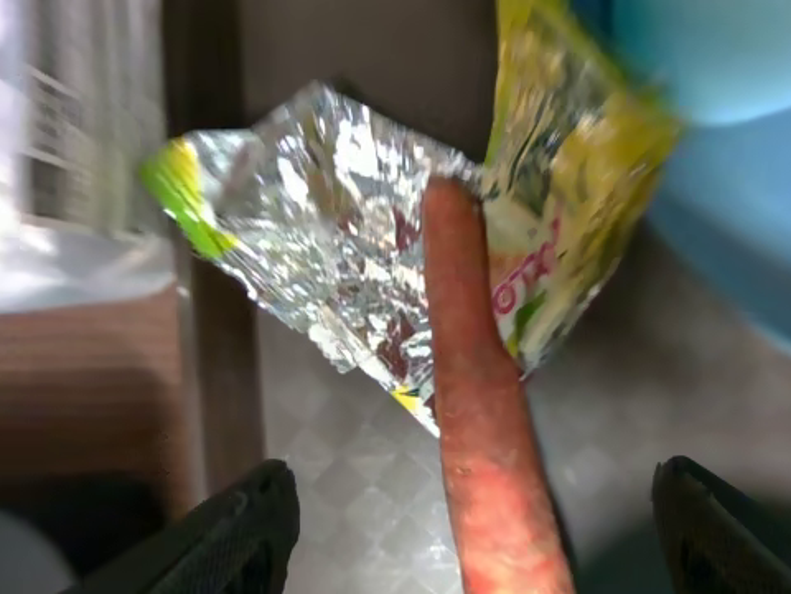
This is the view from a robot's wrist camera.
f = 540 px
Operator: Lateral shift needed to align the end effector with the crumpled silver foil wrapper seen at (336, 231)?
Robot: Best guess: 1.4in left.
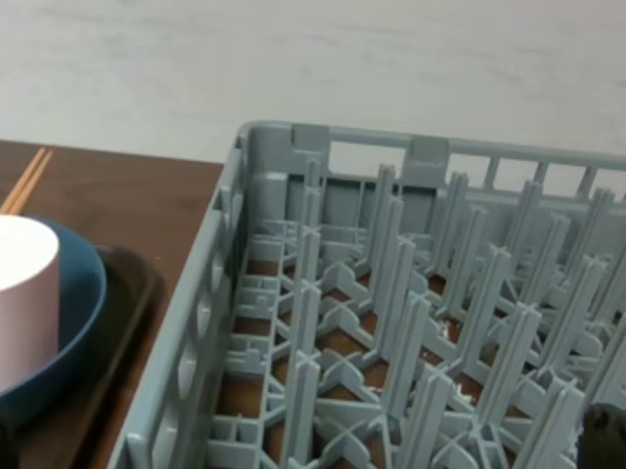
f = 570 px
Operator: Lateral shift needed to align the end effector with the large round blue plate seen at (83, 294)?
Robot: Best guess: 5.0in left.
